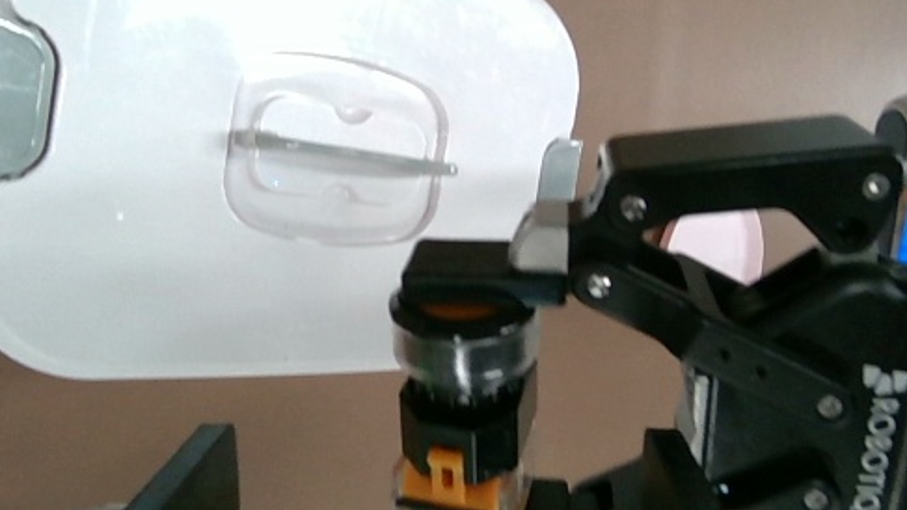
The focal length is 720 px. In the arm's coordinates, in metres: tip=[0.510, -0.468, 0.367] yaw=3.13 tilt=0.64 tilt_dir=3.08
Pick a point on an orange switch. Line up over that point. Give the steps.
Orange switch: pixel (462, 440)
Going straight down, the gripper lands at: (183, 291)
Gap right in the picture ~ 0.014 m
Gap up in the picture ~ -0.001 m
Picture right, in the arm's axes = (cos(yaw), sin(yaw)) = (cos(3.13), sin(3.13)) = (-1.000, 0.012)
Picture up, in the arm's axes = (-sin(yaw), cos(yaw)) = (-0.012, -1.000)
Move = gap right * picture right + gap up * picture up = 0.014 * (-1.000, 0.012) + (-0.001) * (-0.012, -1.000) = (-0.014, 0.001) m
Goal = tip + move = (0.510, -0.468) + (-0.014, 0.001) = (0.496, -0.467) m
Distance to move = sqrt((-0.014)**2 + 0.001**2) = 0.014 m
Lined up before the move (within 0.02 m)? 0.014 < 0.02, so yes
